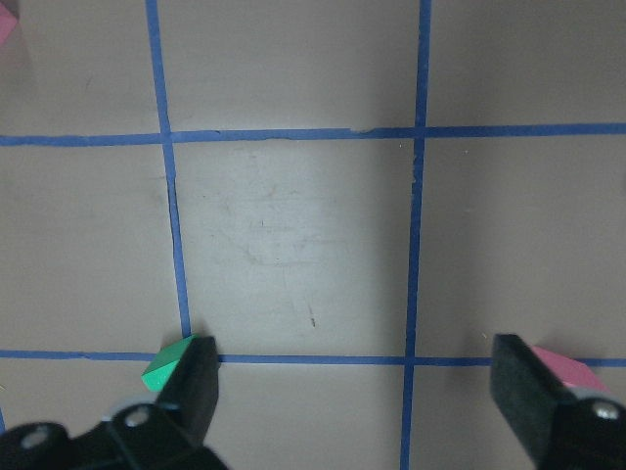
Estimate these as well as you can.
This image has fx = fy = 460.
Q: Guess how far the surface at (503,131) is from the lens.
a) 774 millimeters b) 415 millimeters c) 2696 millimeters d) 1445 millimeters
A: b
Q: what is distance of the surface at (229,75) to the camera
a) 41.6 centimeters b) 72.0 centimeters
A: a
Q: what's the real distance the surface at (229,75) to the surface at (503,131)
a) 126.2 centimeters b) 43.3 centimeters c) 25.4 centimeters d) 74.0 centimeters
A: c
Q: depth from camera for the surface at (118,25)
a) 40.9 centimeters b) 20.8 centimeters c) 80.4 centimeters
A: a
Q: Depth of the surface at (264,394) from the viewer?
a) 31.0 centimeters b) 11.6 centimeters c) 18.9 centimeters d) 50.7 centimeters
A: d
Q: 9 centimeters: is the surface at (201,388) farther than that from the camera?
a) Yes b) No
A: a
